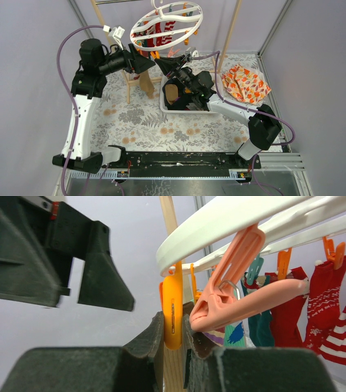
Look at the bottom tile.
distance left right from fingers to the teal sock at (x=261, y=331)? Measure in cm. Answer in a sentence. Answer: It's 16.7 cm right.
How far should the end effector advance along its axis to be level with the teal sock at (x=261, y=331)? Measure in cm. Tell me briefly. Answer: 8.2 cm in the pointing direction.
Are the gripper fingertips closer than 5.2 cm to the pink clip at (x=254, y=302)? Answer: no
